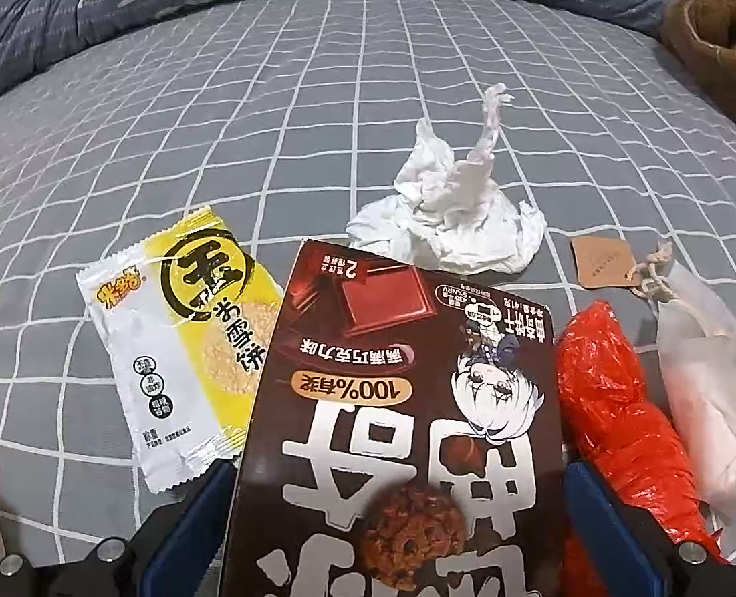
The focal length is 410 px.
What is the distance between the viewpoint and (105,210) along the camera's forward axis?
23.3 centimetres

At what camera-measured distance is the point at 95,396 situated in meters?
0.158

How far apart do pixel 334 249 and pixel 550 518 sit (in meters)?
0.105

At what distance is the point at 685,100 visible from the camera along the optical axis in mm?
348

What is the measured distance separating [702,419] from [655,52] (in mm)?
657

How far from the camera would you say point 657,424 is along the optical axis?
0.108 m

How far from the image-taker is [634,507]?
70 mm

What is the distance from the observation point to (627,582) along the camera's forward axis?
5.5 cm

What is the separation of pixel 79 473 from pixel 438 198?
20.5 centimetres

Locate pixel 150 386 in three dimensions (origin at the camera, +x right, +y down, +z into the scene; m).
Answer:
(-0.089, 0.032, 0.147)

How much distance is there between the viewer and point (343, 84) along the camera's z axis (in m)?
0.312

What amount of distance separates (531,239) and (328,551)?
15.6 centimetres

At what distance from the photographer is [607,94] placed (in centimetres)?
32.4

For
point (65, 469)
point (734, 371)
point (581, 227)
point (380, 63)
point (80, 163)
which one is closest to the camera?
point (734, 371)

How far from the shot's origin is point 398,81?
31.3cm

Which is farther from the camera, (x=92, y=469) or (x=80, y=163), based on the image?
(x=80, y=163)

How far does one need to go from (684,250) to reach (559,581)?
21.0cm

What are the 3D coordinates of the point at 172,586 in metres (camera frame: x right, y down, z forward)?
(-0.041, 0.055, 0.060)

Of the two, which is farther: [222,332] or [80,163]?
[80,163]

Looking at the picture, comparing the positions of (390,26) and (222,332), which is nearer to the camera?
(222,332)

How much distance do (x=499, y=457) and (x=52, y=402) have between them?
0.202 meters

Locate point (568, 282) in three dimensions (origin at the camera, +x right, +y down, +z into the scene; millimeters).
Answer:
(95, -10, 181)

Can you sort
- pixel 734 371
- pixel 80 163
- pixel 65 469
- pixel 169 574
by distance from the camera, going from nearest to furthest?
pixel 169 574, pixel 734 371, pixel 65 469, pixel 80 163
